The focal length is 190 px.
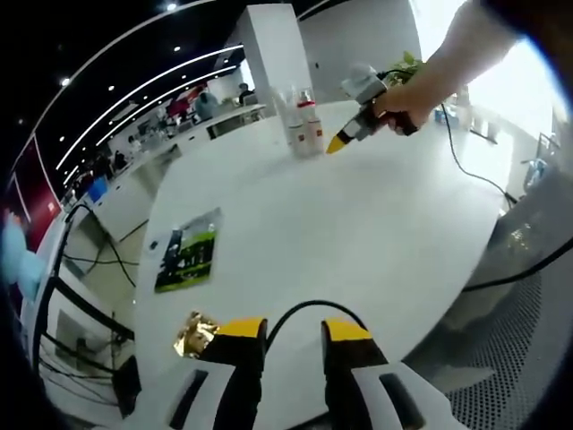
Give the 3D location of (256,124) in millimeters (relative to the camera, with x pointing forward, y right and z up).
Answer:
(879, -209, 581)

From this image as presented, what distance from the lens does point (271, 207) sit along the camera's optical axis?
0.304 meters

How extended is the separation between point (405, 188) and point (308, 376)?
301 millimetres

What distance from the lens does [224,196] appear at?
0.369 meters

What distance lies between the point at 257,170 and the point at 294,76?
2.579 m

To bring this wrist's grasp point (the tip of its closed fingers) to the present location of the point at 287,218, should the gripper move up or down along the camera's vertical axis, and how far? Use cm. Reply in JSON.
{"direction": "up", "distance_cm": 7.3}

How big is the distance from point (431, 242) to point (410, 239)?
31mm

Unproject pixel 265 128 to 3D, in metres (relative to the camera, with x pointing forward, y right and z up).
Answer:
(0.751, -0.136, 0.472)

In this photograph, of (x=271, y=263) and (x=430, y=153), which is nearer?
(x=271, y=263)

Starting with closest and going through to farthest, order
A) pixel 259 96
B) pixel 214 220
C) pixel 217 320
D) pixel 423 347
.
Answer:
pixel 423 347, pixel 217 320, pixel 214 220, pixel 259 96

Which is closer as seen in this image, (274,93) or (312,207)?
(312,207)

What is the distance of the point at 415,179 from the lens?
0.288 metres

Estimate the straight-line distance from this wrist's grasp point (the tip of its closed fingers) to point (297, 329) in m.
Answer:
0.057

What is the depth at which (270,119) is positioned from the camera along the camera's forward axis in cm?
90.7

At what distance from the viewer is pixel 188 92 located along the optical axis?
11.249ft

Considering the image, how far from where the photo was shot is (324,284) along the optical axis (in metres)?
0.193

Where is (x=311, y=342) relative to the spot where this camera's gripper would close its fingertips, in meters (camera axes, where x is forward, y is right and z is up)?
(0.028, 0.017, -0.049)

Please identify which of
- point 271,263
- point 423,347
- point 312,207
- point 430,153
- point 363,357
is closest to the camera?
point 363,357

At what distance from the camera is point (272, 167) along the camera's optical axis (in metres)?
0.417

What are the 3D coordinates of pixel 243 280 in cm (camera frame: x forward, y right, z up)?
(21.6, -6.3, -5.6)

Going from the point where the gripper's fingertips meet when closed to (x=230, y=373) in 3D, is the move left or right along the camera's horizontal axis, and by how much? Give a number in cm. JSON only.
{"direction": "left", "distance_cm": 2.3}

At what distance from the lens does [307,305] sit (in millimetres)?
179

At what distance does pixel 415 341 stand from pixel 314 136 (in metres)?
0.421

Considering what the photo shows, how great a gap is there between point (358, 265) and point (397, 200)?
13.7 cm

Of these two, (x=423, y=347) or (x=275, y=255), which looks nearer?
(x=423, y=347)

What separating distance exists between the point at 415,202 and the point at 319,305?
0.212m

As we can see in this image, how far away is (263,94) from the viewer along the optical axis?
2.196 metres
